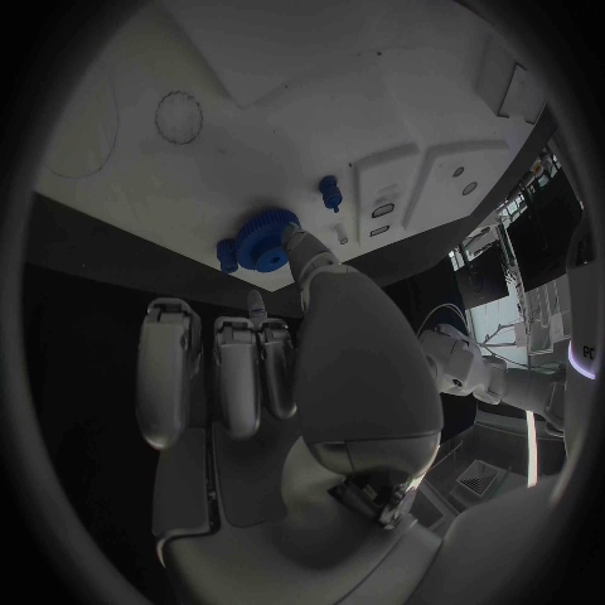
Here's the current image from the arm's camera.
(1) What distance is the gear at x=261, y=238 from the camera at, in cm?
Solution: The gear at x=261, y=238 sits about 13.1 cm away.
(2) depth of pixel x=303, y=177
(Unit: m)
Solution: Around 0.105 m.
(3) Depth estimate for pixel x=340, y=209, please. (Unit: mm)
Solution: I'd say 146 mm.
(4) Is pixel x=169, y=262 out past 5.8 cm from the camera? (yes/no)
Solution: Yes.
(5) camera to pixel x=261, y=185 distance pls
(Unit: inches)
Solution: 4.1 in, roughly.
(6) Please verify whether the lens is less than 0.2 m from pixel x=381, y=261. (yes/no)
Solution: No.
